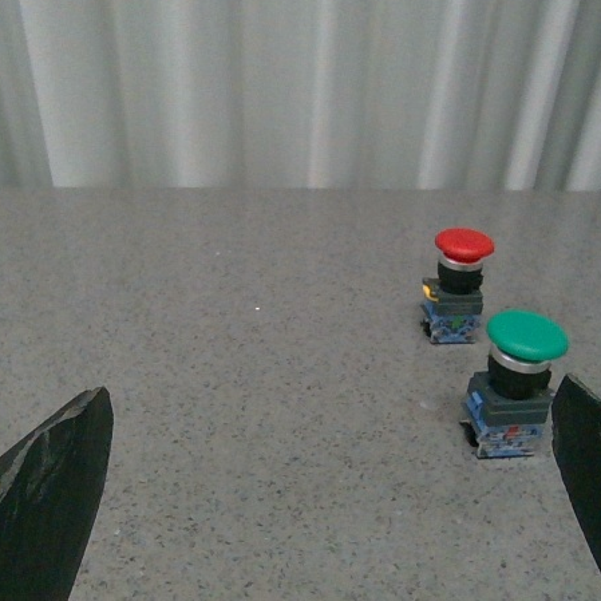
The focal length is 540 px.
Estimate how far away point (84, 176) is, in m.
0.667
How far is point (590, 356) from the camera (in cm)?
36.8
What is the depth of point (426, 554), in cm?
23.7
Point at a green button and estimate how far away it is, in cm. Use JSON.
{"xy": [529, 336], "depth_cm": 25.9}
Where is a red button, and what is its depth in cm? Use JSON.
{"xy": [463, 245], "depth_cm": 34.7}
